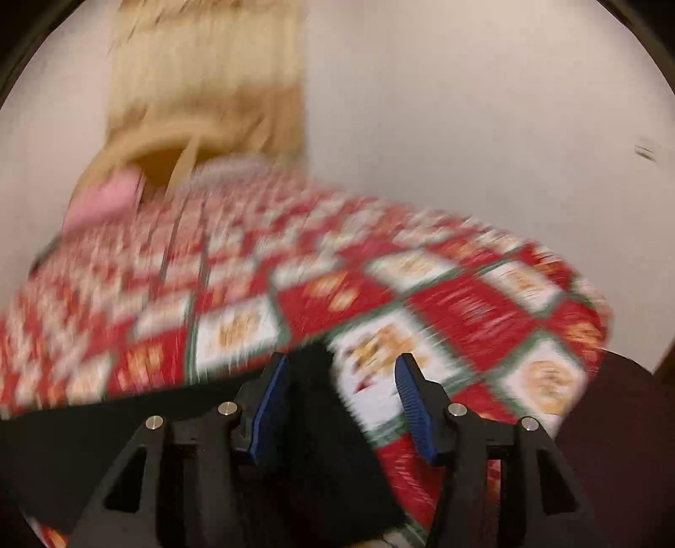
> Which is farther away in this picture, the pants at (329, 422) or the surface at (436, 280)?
The surface at (436, 280).
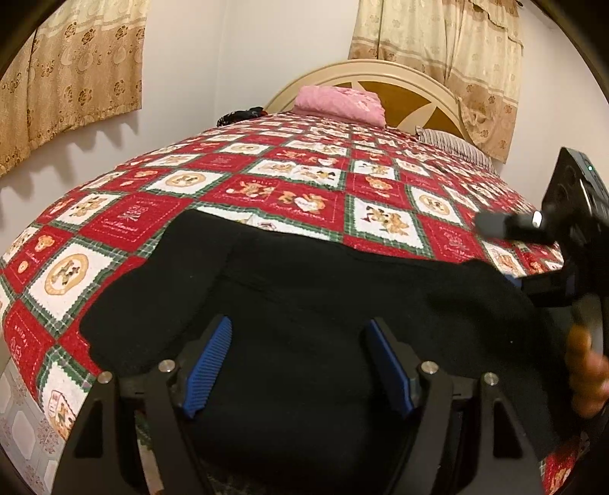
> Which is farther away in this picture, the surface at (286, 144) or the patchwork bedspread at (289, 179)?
The surface at (286, 144).
